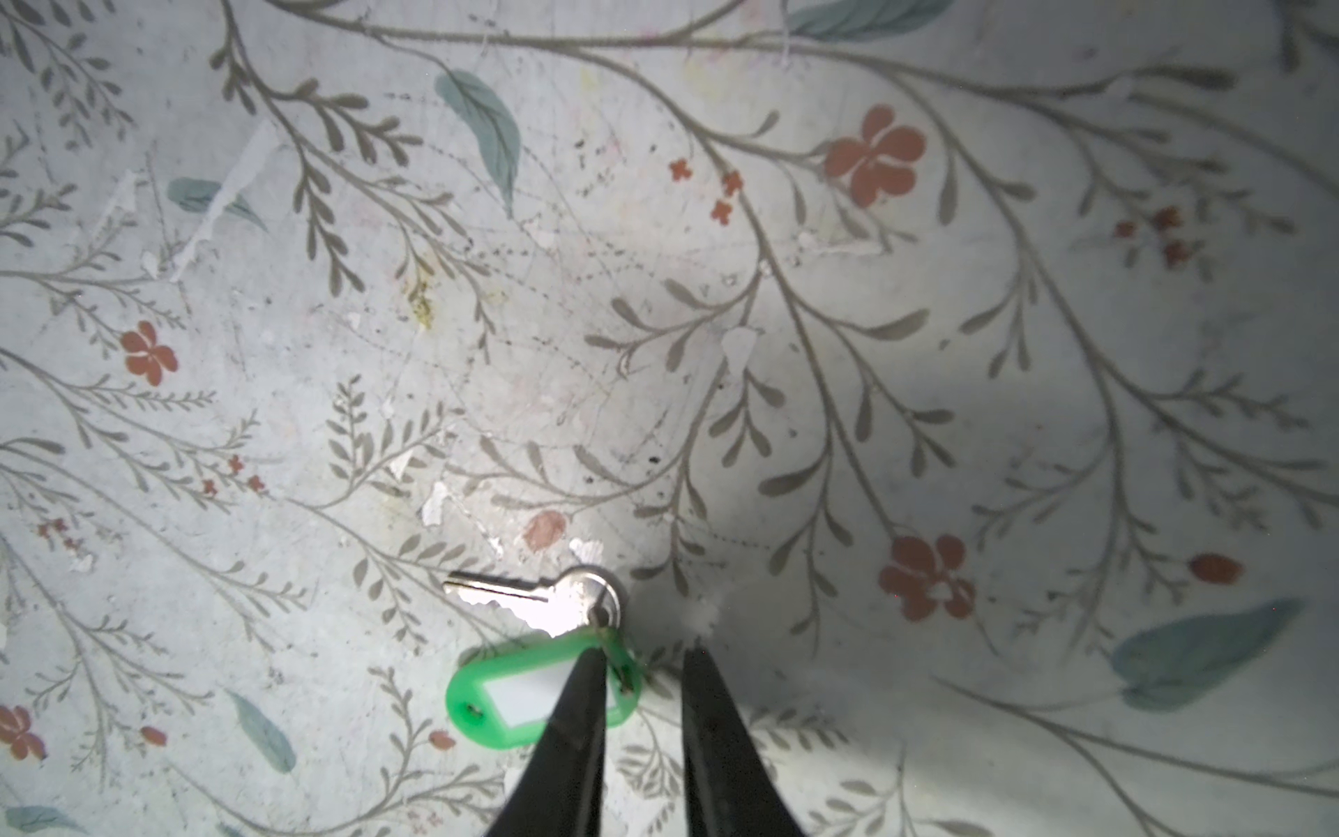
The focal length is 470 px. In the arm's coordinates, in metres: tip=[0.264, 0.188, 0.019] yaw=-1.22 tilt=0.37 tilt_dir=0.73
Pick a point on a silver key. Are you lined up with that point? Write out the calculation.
Silver key: pixel (569, 602)
Spot straight below the gripper: (646, 643)
Gap right in the picture: about -0.017 m
Gap up in the picture: about 0.007 m
Picture right, in the arm's axes = (cos(yaw), sin(yaw)) = (cos(-1.22), sin(-1.22)) = (0.344, -0.939)
Picture up, in the arm's axes = (-sin(yaw), cos(yaw)) = (0.939, 0.344)
Move = gap right * picture right + gap up * picture up = -0.017 * (0.344, -0.939) + 0.007 * (0.939, 0.344) = (0.001, 0.018) m
New position = tip + move = (0.264, 0.188) + (0.001, 0.018) = (0.265, 0.206) m
Length of the move = sqrt(0.001^2 + 0.018^2) = 0.018 m
Lined up (within 0.02 m)? 0.018 < 0.02, so yes
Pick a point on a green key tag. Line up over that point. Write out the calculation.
Green key tag: pixel (504, 692)
Spot straight below the gripper: (646, 643)
Gap right in the picture: about -0.033 m
Gap up in the picture: about -0.014 m
Picture right, in the arm's axes = (cos(yaw), sin(yaw)) = (cos(-1.22), sin(-1.22)) = (0.344, -0.939)
Picture up, in the arm's axes = (-sin(yaw), cos(yaw)) = (0.939, 0.344)
Move = gap right * picture right + gap up * picture up = -0.033 * (0.344, -0.939) + (-0.014) * (0.939, 0.344) = (-0.024, 0.026) m
New position = tip + move = (0.264, 0.188) + (-0.024, 0.026) = (0.240, 0.214) m
Length of the move = sqrt((-0.024)^2 + 0.026^2) = 0.035 m
Lined up to begin with (within 0.02 m)? 0.035 >= 0.02, so no
